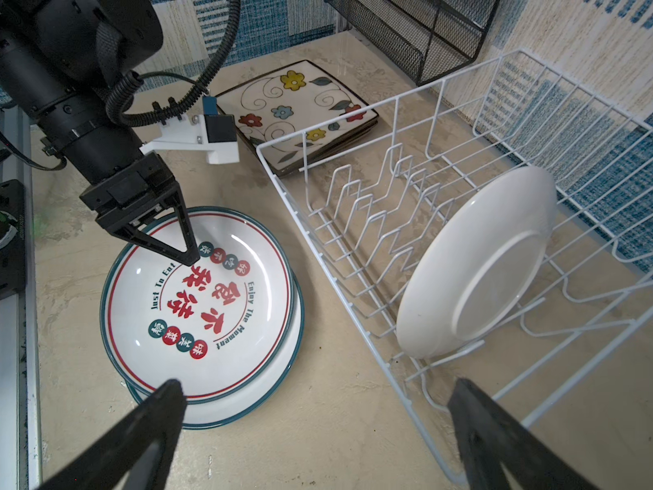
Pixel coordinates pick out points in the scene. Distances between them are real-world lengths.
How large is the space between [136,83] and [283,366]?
0.264 m

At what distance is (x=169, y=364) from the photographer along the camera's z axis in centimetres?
29.7

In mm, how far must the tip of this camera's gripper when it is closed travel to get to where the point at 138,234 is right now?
223

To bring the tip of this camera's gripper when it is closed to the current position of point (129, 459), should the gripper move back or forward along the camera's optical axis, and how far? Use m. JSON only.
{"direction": "back", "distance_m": 0.026}

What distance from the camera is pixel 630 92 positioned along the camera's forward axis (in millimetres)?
354

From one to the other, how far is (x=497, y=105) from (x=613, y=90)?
0.492ft

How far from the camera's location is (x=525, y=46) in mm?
428

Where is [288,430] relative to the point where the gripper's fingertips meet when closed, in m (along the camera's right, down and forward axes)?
(-0.035, 0.130, 0.190)

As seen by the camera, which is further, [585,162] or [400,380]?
[585,162]

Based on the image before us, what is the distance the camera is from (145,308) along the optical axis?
31.0 cm

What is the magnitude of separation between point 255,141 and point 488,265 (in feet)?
1.160

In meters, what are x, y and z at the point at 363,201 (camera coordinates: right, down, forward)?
(0.056, -0.063, 0.429)

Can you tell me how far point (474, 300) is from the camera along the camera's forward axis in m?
0.229

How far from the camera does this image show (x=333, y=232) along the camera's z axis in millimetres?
371

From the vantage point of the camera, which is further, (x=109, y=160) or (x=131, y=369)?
(x=131, y=369)

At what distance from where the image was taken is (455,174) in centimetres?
45.8

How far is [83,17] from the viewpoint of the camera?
0.545 ft

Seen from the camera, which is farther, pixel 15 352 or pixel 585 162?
pixel 585 162

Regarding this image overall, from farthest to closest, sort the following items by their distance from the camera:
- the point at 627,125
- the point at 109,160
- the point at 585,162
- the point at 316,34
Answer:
1. the point at 316,34
2. the point at 585,162
3. the point at 627,125
4. the point at 109,160

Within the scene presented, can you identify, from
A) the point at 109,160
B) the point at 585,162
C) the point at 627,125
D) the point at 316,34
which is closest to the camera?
the point at 109,160

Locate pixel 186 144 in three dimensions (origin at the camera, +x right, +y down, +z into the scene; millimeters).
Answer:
(-134, -90, 259)

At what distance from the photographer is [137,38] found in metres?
0.183

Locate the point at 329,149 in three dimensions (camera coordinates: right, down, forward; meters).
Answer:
(0.004, -0.142, 0.437)

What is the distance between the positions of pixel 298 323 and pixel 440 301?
0.514 ft

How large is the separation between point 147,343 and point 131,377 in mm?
35

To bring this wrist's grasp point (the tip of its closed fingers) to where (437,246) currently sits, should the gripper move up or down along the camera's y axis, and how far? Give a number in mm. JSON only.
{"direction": "up", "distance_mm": 48}

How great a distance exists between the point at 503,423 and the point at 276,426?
27.0 centimetres
